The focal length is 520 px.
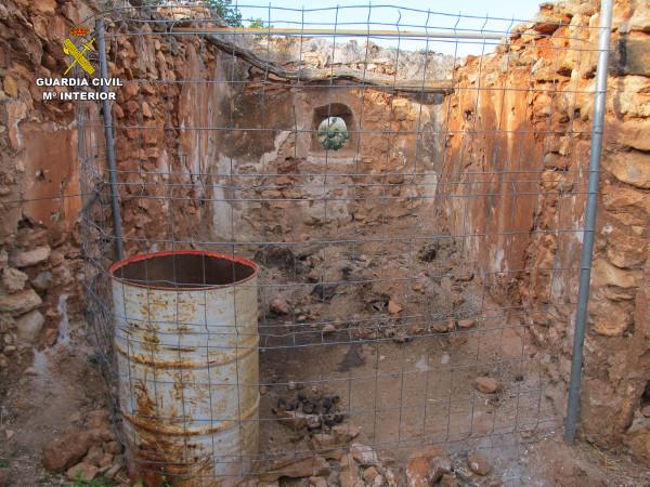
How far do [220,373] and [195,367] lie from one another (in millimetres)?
117

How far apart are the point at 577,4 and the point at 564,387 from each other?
1.99 metres

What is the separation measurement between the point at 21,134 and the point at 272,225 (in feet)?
13.6

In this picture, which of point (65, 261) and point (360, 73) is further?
point (360, 73)

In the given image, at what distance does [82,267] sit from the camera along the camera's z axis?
2959mm

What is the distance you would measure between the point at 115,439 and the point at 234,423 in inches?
25.7

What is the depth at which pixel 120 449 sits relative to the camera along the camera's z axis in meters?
2.56

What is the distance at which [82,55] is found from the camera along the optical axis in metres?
2.91

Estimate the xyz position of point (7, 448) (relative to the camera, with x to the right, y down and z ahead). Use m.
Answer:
(-1.48, 0.95, 2.44)

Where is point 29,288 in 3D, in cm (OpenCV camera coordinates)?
(-150, 23, 267)

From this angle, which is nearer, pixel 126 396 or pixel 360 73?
pixel 126 396

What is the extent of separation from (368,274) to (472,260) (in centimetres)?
100

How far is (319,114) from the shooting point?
6793 millimetres

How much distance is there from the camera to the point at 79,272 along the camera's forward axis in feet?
9.62

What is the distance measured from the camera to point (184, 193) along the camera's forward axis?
504 centimetres

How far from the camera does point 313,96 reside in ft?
21.5

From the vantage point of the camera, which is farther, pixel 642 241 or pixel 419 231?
pixel 419 231

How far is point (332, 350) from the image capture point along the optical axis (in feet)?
13.1

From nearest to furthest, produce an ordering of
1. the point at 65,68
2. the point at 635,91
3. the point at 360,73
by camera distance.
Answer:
the point at 635,91 → the point at 65,68 → the point at 360,73

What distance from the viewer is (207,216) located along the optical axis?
5.97m

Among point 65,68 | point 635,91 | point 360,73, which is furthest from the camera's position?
point 360,73

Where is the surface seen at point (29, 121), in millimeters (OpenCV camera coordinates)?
(-1469, -606, 2609)

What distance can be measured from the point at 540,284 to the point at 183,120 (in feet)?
11.2
